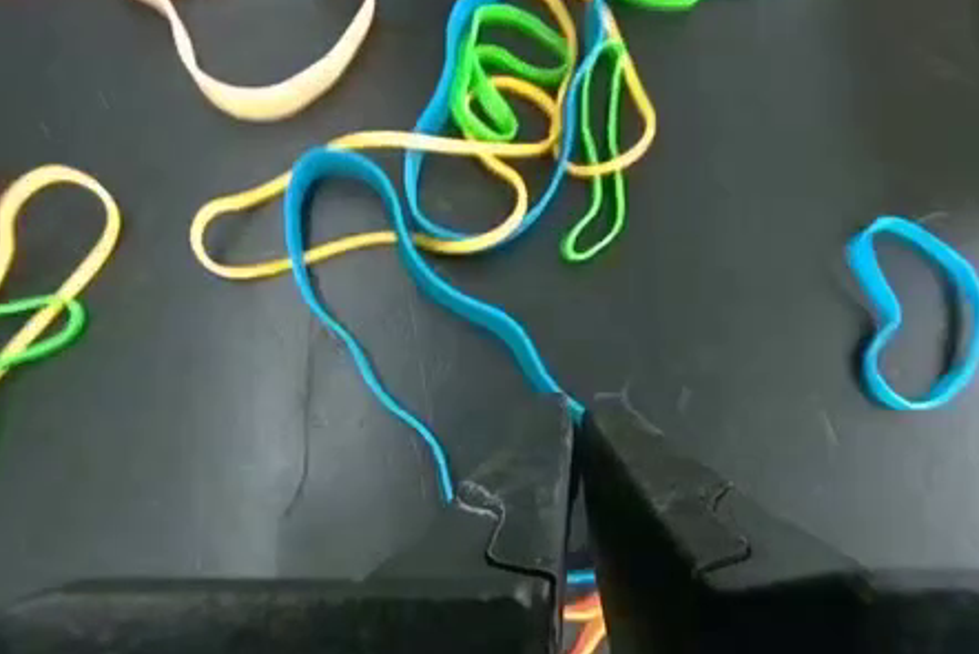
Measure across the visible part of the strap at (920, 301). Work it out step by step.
True size ~ 6.3 cm
Edge pixels: (911, 223), (934, 405)
Size in pixels = sqrt((934 - 911)**2 + (405 - 223)**2) = 183 px
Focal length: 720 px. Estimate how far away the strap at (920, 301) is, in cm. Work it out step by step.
Depth = focal length * true size / size in pixels = 720 * 6.3 / 183 = 24.8 cm
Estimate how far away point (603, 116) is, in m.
0.25
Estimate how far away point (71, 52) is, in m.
0.23
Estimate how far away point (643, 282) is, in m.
0.24
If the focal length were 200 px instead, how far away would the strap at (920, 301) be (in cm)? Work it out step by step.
Depth = focal length * true size / size in pixels = 200 * 6.3 / 183 = 6.9 cm
